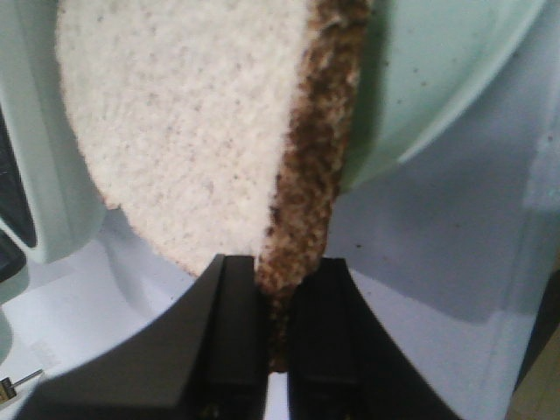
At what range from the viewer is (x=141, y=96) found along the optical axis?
15.6 cm

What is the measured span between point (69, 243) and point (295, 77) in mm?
183

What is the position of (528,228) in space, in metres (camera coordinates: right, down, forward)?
(0.065, 0.010, 0.113)

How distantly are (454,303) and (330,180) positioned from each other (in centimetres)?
7.1

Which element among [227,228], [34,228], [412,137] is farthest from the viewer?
[34,228]

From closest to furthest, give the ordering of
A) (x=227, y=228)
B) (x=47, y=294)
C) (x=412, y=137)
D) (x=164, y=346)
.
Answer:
(x=164, y=346)
(x=412, y=137)
(x=227, y=228)
(x=47, y=294)

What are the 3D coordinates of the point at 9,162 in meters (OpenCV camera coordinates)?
(-0.122, -0.013, 0.194)

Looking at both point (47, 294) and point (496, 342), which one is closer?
point (496, 342)

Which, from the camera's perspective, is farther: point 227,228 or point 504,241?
point 227,228

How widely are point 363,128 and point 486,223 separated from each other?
0.04m

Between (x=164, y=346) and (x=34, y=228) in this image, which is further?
(x=34, y=228)

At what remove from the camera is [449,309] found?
5.35 inches

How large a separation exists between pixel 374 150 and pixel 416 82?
0.073 feet

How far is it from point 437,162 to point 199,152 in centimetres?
7.6

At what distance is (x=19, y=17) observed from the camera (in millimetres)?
173

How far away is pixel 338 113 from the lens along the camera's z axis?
8.7 cm

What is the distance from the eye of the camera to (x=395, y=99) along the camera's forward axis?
0.12 m

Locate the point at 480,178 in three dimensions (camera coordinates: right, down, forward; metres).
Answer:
(0.054, -0.003, 0.116)

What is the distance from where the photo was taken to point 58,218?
0.21m

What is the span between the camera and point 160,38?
139mm

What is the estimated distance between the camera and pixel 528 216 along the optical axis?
112 millimetres

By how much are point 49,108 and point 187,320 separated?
152mm

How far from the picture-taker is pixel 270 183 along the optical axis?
12.5 cm
